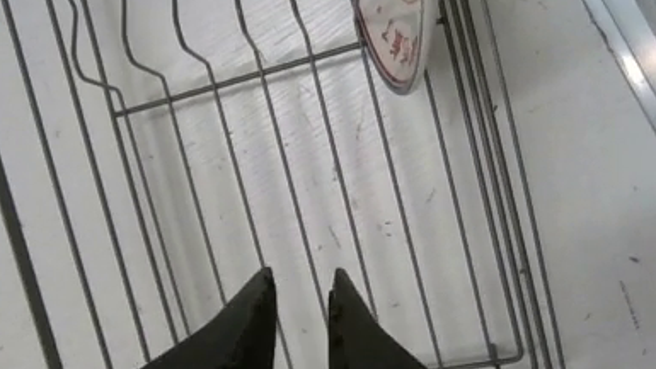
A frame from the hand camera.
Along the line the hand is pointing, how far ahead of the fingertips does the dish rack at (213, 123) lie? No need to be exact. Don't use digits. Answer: Two hundred twenty-seven millimetres.
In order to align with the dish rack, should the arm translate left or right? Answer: Left.
